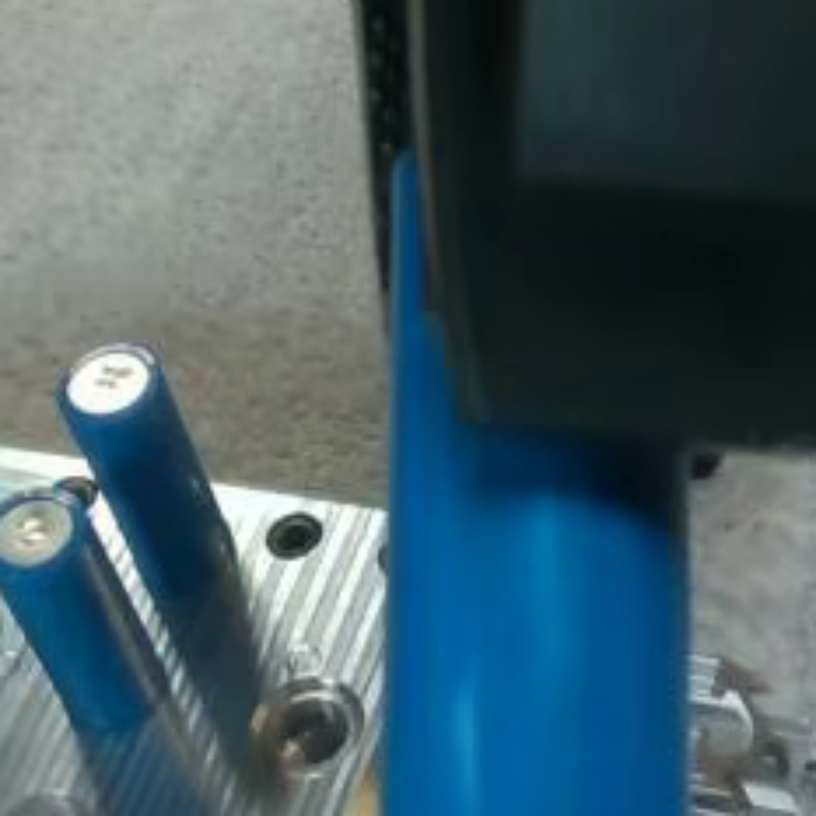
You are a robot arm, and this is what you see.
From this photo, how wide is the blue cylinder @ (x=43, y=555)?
0.7 inches
